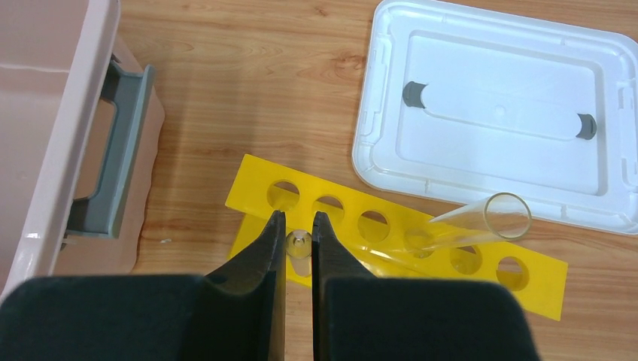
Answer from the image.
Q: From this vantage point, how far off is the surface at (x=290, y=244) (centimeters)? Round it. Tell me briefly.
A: Seen from the camera, the surface at (x=290, y=244) lies at a depth of 13 cm.
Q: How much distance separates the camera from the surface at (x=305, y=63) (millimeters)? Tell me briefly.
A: The estimated depth of the surface at (x=305, y=63) from the camera is 343 mm.
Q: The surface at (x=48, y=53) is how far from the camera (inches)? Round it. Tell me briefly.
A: Relative to the camera, the surface at (x=48, y=53) sits at a depth of 10 in.
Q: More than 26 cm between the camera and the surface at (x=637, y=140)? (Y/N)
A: Y
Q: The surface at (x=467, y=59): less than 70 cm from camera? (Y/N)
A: Y
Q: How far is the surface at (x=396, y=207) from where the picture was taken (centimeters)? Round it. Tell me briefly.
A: The surface at (x=396, y=207) appears at a camera distance of 22 cm.
